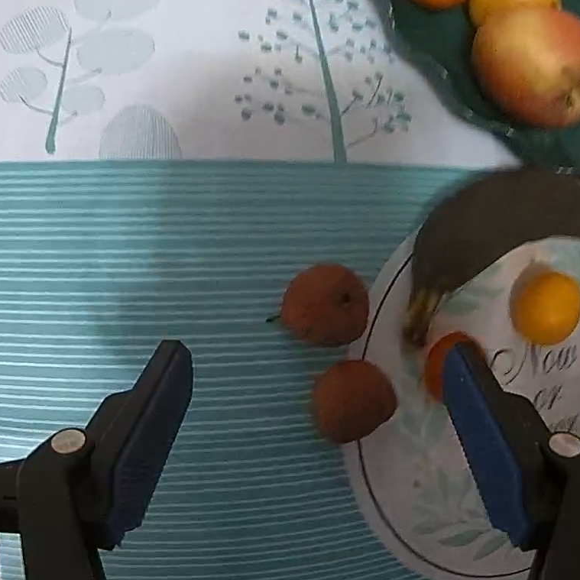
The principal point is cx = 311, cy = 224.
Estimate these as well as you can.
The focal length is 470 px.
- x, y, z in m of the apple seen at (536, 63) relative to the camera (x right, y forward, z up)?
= (0.098, 0.179, 0.074)
